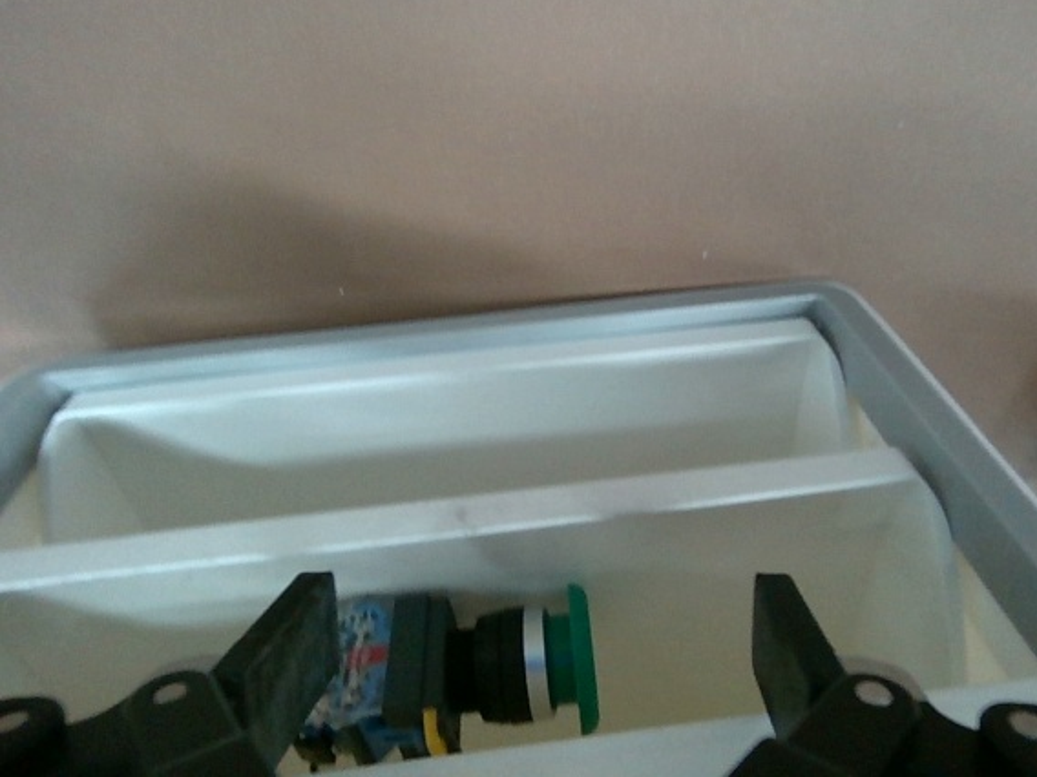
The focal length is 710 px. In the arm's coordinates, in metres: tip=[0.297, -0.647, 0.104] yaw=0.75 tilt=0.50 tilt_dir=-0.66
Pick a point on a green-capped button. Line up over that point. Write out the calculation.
Green-capped button: pixel (530, 668)
Going straight down, the gripper lands at: (542, 545)
Gap right in the image ≈ -0.005 m
Gap up in the image ≈ -0.024 m
Image right, in the arm's axes = (cos(yaw), sin(yaw)) = (cos(0.75), sin(0.75)) = (0.732, 0.682)
Image up, in the arm's axes = (-sin(yaw), cos(yaw)) = (-0.682, 0.732)
Move = gap right × image right + gap up × image up = -0.005 × (0.732, 0.682) + (-0.024) × (-0.682, 0.732) = (0.013, -0.021) m
Target = tip + move = (0.297, -0.647) + (0.013, -0.021) = (0.310, -0.668) m
Length of the move = √(0.013² + (-0.021)²) = 0.025 m
Already lined up (within 0.02 m)? 0.025 ≥ 0.02, so no
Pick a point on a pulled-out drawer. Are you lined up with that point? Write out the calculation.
Pulled-out drawer: pixel (457, 340)
Going straight down, the gripper lands at: (542, 545)
Gap right in the image ≈ -0.025 m
Gap up in the image ≈ 0.016 m
Image right, in the arm's axes = (cos(yaw), sin(yaw)) = (cos(0.75), sin(0.75)) = (0.732, 0.682)
Image up, in the arm's axes = (-sin(yaw), cos(yaw)) = (-0.682, 0.732)
Move = gap right × image right + gap up × image up = -0.025 × (0.732, 0.682) + 0.016 × (-0.682, 0.732) = (-0.029, -0.005) m
Target = tip + move = (0.297, -0.647) + (-0.029, -0.005) = (0.268, -0.652) m
Length of the move = √((-0.029)² + (-0.005)²) = 0.029 m
Lined up (within 0.02 m)? 0.029 ≥ 0.02, so no
